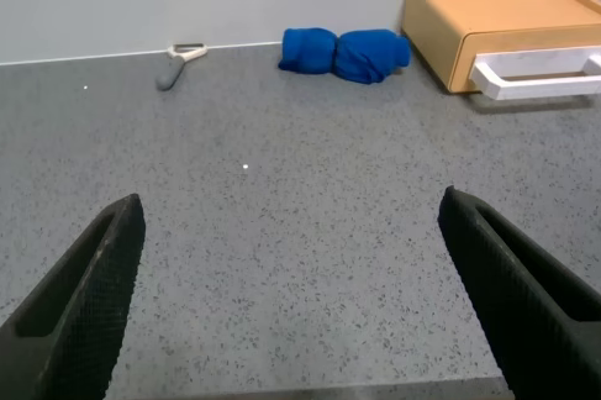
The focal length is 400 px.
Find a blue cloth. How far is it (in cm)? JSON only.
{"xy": [307, 43], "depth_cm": 53.6}
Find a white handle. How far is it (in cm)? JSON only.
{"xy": [541, 62], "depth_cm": 46.5}
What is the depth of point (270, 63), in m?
0.596
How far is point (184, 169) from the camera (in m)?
0.427
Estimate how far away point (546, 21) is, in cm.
46.6
